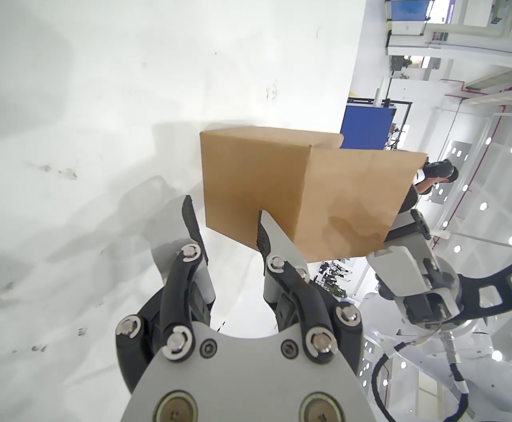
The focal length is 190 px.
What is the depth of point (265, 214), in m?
0.120
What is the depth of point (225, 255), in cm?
21.3
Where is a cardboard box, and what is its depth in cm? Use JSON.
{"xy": [337, 201], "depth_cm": 11.8}
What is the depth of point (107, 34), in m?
0.072
